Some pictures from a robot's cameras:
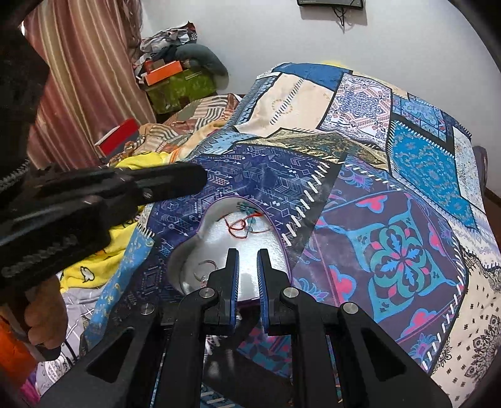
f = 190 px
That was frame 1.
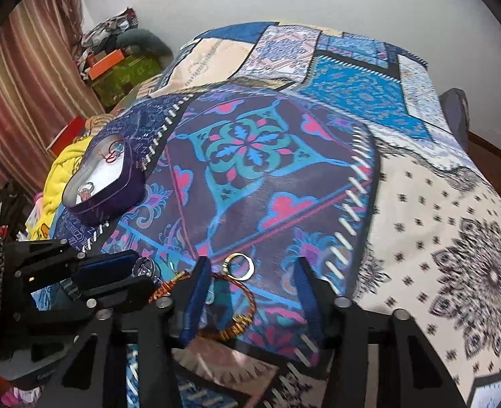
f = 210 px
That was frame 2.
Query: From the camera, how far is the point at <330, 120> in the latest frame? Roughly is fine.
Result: ~177 mm
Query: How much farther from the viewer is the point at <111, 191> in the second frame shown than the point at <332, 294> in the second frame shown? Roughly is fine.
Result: ~68 mm
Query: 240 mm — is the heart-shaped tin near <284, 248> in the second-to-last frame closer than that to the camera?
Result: Yep
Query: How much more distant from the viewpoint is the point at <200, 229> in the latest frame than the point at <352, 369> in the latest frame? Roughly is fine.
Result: ~107 mm
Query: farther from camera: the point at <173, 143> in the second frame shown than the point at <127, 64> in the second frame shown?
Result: Nope
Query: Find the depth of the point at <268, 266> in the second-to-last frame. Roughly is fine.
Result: ~98 mm
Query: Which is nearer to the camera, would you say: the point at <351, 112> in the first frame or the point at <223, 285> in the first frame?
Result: The point at <223, 285> in the first frame
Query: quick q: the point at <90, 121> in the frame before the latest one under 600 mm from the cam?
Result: Nope
